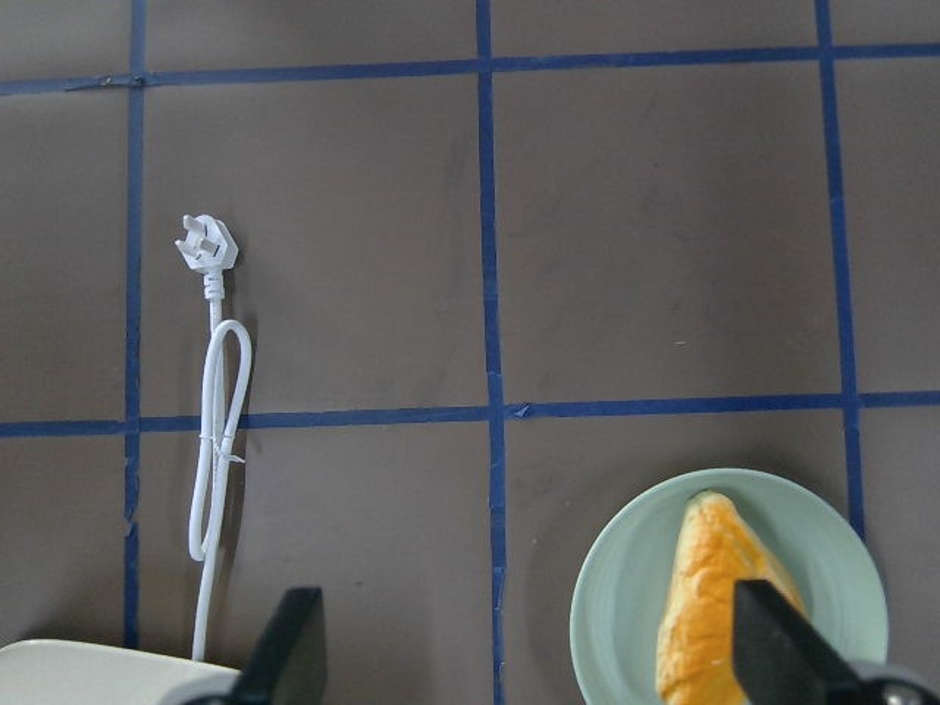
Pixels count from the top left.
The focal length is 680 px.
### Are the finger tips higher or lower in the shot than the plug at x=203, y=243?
The finger tips are lower in the shot.

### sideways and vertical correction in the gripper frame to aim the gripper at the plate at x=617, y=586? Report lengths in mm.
The alignment correction needed for the plate at x=617, y=586 in the end effector's frame is 80 mm right and 119 mm down.

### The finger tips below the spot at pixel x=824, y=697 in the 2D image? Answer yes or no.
No.

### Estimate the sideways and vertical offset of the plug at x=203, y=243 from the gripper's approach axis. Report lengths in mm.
In the end effector's frame, pointing the fingers straight at the plug at x=203, y=243 calls for a shift of 188 mm left and 103 mm up.

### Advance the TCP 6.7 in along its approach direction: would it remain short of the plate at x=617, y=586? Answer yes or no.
Yes.

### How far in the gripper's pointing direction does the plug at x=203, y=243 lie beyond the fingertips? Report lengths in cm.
29.1 cm from the fingertips.

